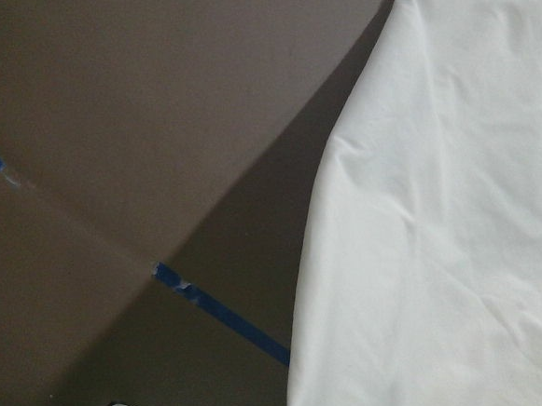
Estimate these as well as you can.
Quick one: depth of the point at [271, 199]?
[A] 0.313 m
[B] 1.510 m
[C] 0.529 m
[D] 0.894 m
A

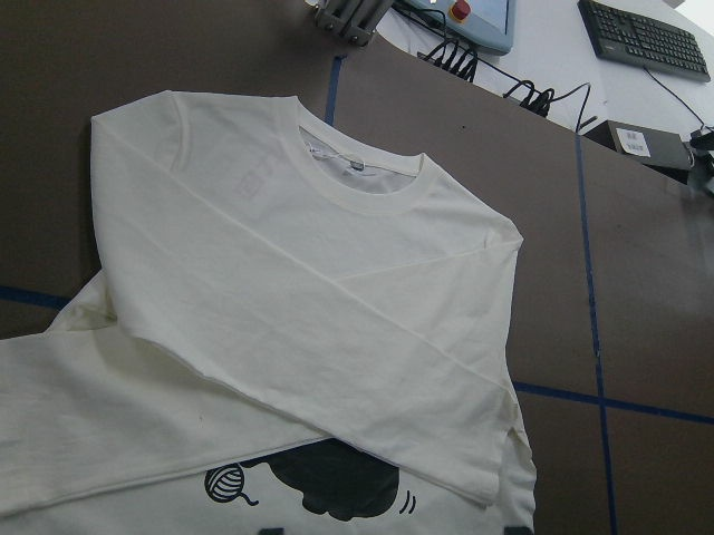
Quick one: depth of the point at [412, 447]?
[A] 0.244 m
[B] 0.494 m
B

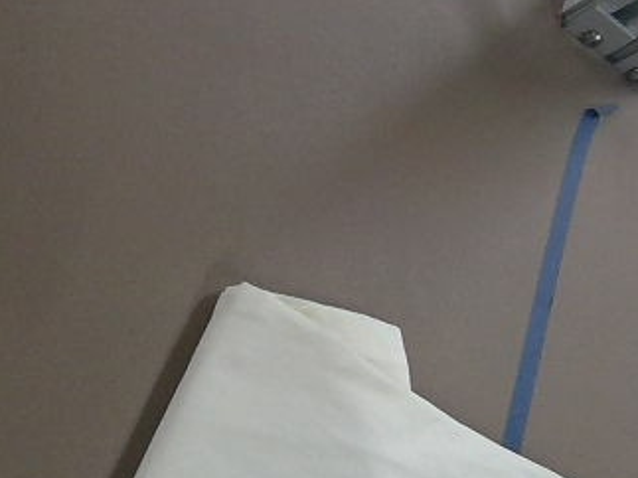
Quick one: depth of the point at [524, 30]?
[A] 0.254 m
[B] 0.089 m
[C] 0.151 m
[D] 0.429 m
D

